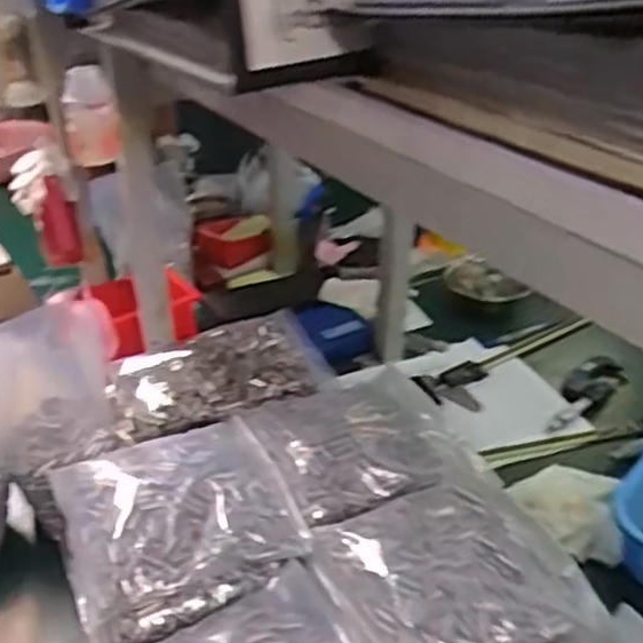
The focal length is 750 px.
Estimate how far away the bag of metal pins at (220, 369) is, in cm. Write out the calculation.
Endpoints: (111, 408), (315, 346)
Physical span ≈ 22.6 cm
Apparent span = √((315 - 111)² + (408 - 346)²) = 213 px
Distance from the camera = focal length × physical span / apparent span = 750 × 22.6 / 213 = 79.6 cm
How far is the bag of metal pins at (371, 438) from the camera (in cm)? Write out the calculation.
Endpoints: (239, 416), (476, 474)
Physical span ≈ 23.1 cm
Apparent span = √((476 - 239)² + (474 - 416)²) = 244 px
Distance from the camera = focal length × physical span / apparent span = 750 × 23.1 / 244 = 71.0 cm
